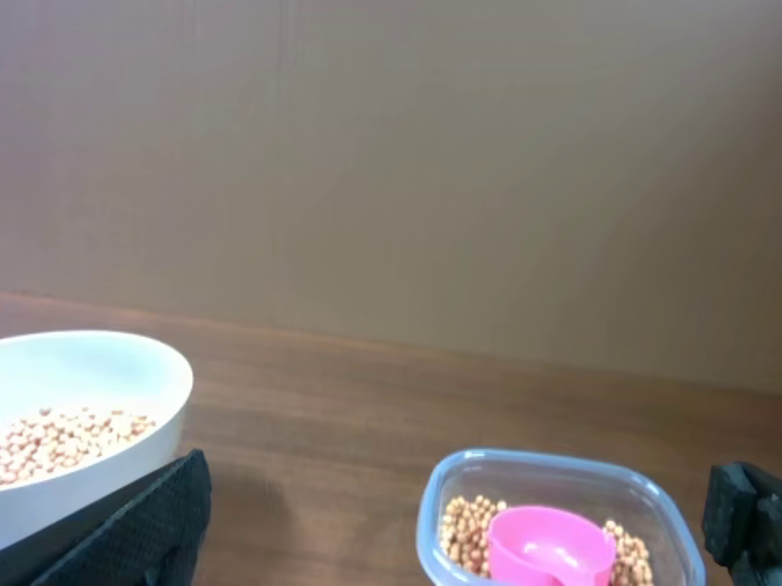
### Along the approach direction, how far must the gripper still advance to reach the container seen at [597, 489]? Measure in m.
0.20 metres.

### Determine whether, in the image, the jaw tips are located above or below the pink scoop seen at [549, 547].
Above.

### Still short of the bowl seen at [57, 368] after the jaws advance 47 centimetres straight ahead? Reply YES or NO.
NO.

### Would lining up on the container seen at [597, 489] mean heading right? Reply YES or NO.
YES.

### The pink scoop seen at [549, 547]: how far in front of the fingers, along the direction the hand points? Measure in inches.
6 inches.

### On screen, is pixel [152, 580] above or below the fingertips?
Below.

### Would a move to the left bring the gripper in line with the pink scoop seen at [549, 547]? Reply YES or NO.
NO.

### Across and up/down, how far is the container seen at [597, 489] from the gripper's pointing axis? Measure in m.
Right by 0.09 metres, down by 0.20 metres.

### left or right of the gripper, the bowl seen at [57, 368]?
Left.

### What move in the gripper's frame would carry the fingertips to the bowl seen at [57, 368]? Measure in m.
Left by 0.29 metres, down by 0.13 metres, forward by 0.24 metres.

